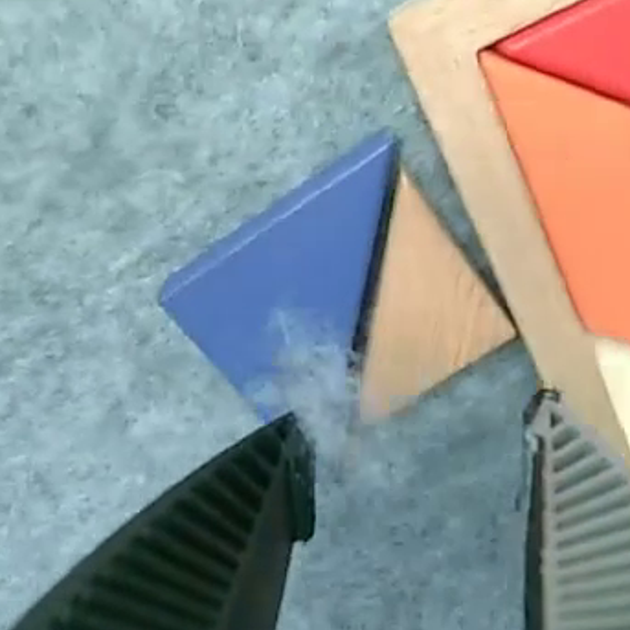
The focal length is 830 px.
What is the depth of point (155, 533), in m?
0.099
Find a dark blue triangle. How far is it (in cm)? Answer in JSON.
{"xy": [296, 261], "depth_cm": 13.5}
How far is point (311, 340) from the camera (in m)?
0.140
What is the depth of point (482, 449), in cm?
16.2
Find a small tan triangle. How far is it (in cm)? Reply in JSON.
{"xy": [436, 324], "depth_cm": 14.0}
